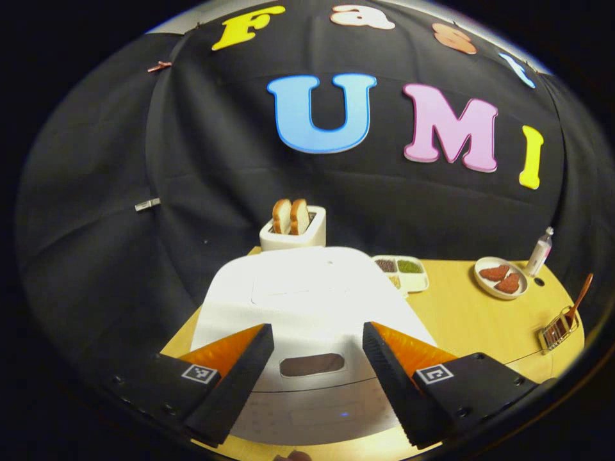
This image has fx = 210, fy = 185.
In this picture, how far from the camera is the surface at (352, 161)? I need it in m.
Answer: 0.548 metres.
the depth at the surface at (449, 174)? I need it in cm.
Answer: Looks like 49.0 centimetres.
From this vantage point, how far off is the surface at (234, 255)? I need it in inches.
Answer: That's 29.6 inches.
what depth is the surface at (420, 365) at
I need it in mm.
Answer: Maybe 73 millimetres.
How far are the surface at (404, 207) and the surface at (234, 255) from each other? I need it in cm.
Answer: That's roughly 63.8 centimetres.
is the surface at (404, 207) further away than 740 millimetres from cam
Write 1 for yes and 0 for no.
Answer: 0
